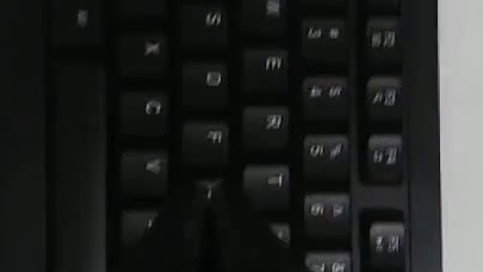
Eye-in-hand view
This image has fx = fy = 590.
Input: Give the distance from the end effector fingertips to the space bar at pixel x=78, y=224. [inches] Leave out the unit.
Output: 2.8
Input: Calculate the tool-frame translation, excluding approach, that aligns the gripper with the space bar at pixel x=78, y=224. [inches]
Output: left by 1.5; down by 1.1
